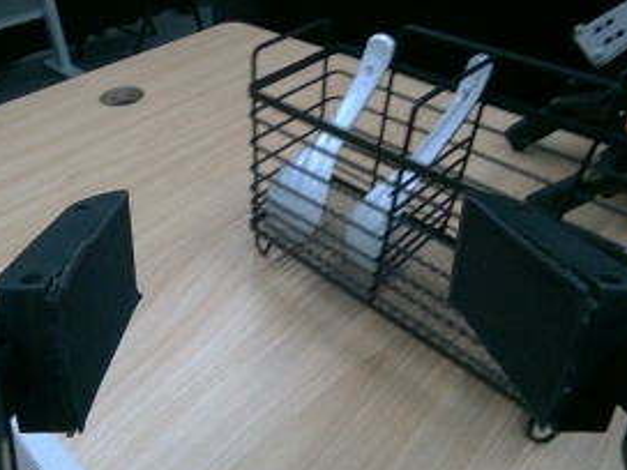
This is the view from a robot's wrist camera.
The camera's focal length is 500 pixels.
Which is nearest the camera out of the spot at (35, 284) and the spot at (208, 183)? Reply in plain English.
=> The spot at (35, 284) is the nearer one.
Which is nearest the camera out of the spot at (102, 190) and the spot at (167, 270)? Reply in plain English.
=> The spot at (167, 270) is the nearer one.
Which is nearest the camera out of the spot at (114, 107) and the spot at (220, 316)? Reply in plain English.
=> The spot at (220, 316) is the nearer one.
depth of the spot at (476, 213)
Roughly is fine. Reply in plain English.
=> About 10 cm from the camera.
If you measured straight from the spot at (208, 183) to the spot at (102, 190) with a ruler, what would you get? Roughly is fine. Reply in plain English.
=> Straight line: 9 cm.
